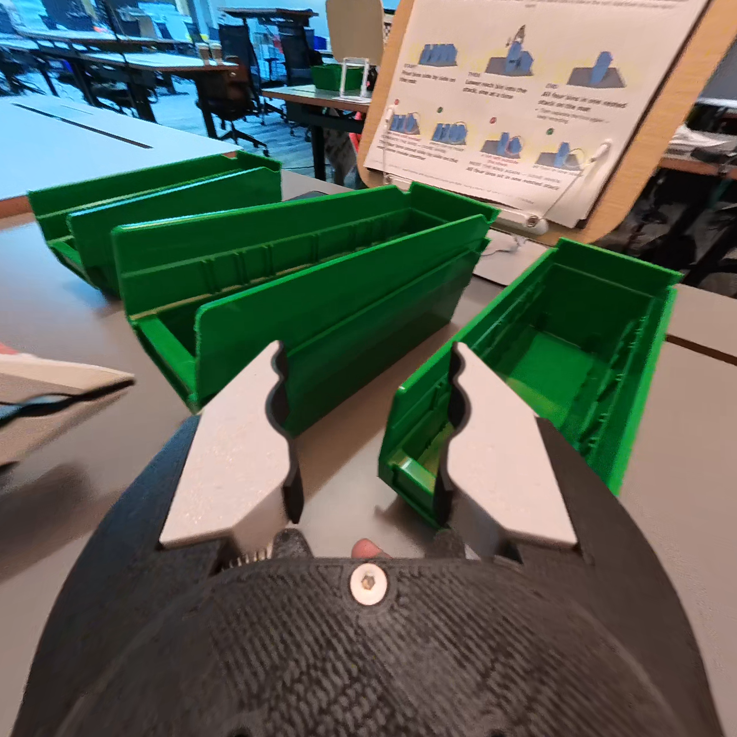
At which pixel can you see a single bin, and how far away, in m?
(566,359), 0.338 m

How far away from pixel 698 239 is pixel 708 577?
2468 mm

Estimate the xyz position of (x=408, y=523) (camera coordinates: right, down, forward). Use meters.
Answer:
(0.028, 0.108, 0.217)

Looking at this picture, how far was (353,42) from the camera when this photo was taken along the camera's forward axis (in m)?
1.555

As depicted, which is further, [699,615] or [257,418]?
[699,615]

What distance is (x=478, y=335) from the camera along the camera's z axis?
0.227 metres

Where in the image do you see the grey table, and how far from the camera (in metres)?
(60, 319), 0.349 metres

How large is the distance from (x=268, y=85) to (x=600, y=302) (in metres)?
5.291

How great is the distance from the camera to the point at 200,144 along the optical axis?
2.659ft

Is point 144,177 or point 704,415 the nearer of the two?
point 704,415

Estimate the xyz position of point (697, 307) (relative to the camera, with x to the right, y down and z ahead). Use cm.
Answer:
(44.9, -8.3, 42.2)

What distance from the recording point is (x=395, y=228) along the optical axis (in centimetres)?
33.9

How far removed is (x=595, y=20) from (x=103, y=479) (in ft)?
1.928

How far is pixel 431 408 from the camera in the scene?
8.57 inches

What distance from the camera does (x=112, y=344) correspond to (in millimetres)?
324

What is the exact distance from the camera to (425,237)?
8.81 inches

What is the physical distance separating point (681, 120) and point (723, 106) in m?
2.278

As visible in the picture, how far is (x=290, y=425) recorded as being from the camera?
0.240 meters

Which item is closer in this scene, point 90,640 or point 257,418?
point 90,640

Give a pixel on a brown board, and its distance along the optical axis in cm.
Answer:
(666, 104), 28.5 cm
